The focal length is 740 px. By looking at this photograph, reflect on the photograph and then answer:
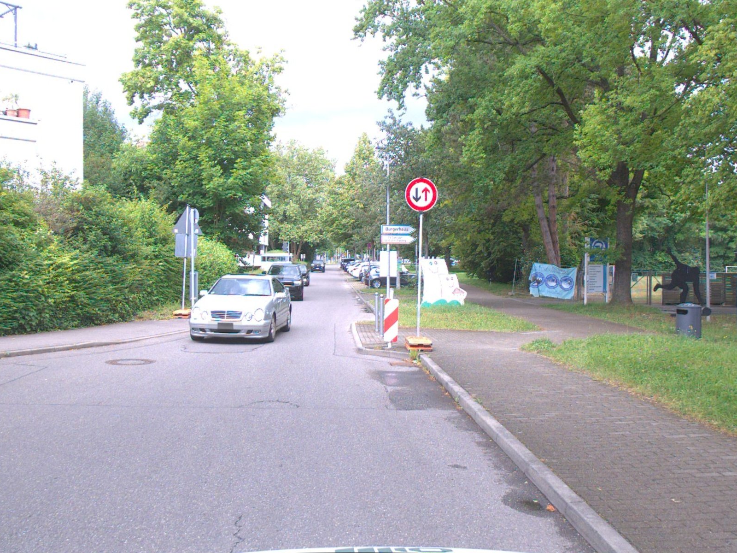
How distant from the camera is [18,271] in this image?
588 inches

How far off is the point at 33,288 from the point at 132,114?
26.8 m

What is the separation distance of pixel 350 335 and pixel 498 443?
421 inches

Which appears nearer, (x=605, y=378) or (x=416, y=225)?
(x=605, y=378)

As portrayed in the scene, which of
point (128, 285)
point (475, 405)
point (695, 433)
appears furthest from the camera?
point (128, 285)

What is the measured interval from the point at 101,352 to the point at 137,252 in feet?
22.3

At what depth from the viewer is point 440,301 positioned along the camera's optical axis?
2709cm

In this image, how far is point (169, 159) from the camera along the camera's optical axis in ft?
119

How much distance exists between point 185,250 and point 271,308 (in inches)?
222

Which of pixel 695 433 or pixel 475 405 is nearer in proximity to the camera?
pixel 695 433

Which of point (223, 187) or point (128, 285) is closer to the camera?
point (128, 285)

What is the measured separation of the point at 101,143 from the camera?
39054 mm

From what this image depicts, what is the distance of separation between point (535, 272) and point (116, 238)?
28726 millimetres

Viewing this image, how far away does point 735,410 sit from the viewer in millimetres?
6817

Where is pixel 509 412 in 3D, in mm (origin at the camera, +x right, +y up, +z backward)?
(1413, -1300, -7498)

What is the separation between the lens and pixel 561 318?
85.5 feet

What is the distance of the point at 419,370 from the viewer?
1145 cm

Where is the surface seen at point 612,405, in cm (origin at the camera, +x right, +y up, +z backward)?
(252, -127, -773)

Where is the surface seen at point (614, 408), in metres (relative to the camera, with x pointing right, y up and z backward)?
(2.50, -1.27, -7.63)

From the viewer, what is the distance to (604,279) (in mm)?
33210

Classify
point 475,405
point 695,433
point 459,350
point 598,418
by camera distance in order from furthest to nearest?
point 459,350, point 475,405, point 598,418, point 695,433

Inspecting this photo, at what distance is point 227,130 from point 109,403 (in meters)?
28.8

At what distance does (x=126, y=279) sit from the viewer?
1873cm
